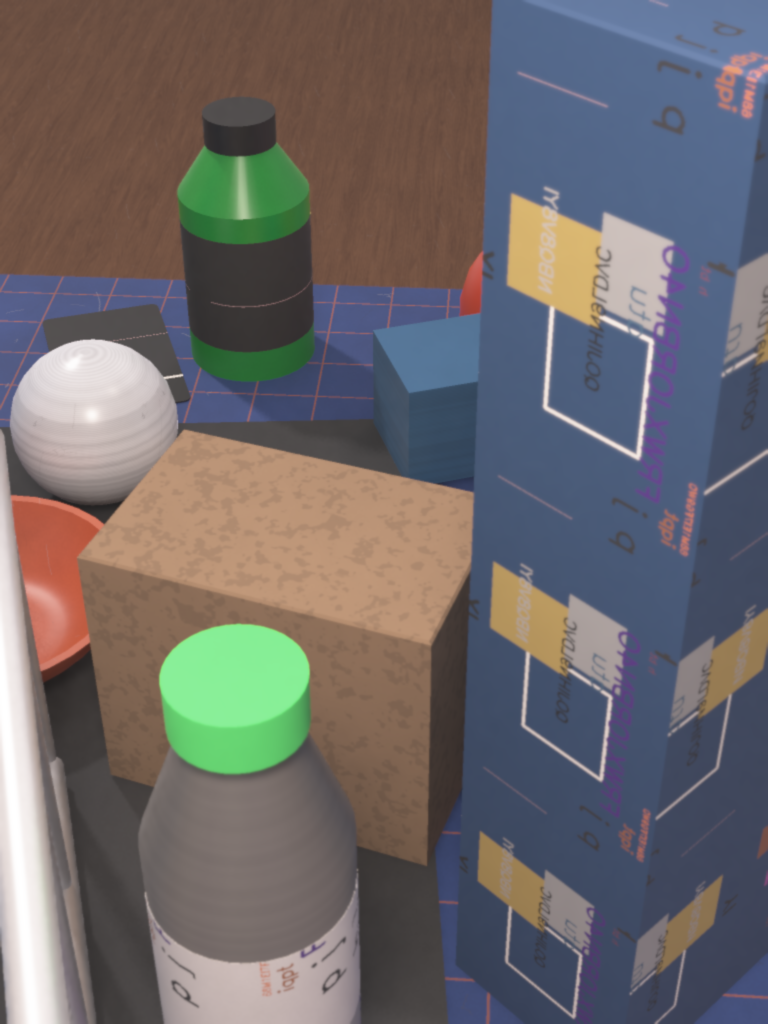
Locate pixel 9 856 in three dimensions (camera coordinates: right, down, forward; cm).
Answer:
(-7.2, 6.6, 30.3)

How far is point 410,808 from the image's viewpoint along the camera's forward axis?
1.515ft

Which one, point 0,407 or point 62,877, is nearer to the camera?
point 62,877

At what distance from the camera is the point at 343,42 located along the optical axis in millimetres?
3275

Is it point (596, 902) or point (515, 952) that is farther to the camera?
point (515, 952)

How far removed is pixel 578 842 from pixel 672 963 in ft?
0.164

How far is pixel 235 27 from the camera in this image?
3.345 metres

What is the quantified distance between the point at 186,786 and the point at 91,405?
27.8 centimetres

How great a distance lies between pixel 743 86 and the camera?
250mm

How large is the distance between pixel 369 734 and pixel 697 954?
107 millimetres

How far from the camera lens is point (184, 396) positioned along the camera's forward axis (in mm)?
682

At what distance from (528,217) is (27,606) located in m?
0.222

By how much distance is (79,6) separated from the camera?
3.448 metres

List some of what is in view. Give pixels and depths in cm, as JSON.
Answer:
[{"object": "block", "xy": [428, 396], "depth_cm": 60.3}, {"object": "bottle", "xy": [249, 843], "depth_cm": 32.4}]

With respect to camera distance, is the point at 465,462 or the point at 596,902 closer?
the point at 596,902

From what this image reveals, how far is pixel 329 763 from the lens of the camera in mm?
463

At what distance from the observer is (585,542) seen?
32.6 centimetres

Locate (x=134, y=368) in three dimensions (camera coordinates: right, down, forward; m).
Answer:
(-0.093, -0.053, 0.590)
